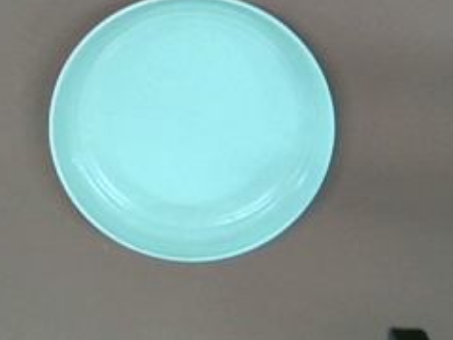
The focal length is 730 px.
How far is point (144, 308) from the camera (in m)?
0.576
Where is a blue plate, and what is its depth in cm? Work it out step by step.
Position in the image: (191, 104)
Edge pixels: (50, 126), (333, 126)
Size in pixels = 333 − 50 = 283 px
Real size ≈ 20.2 cm
Depth = focal length × real size / size in pixels = 730 × 20.2 / 283 = 52.1 cm
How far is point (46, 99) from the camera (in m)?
0.528
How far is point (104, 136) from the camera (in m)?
0.530
